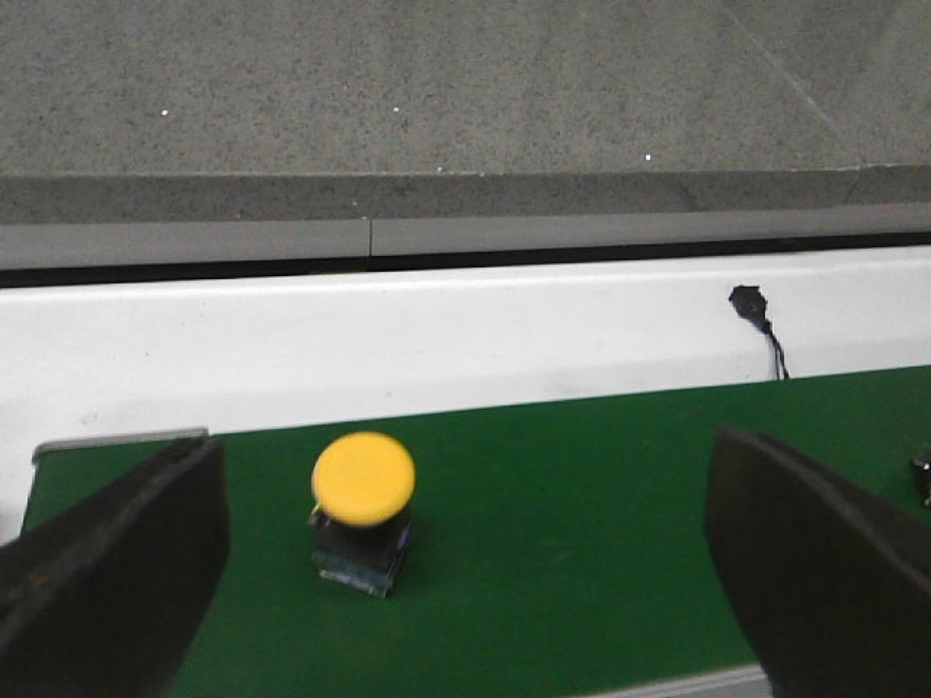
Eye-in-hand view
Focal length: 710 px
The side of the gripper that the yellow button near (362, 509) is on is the left.
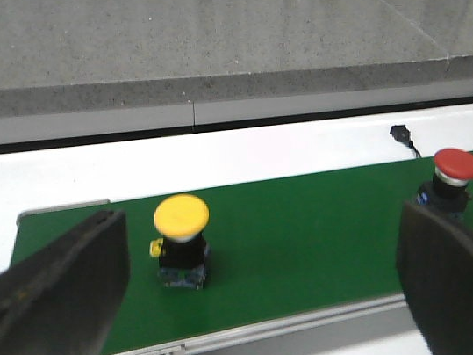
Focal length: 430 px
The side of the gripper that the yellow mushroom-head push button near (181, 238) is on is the left.
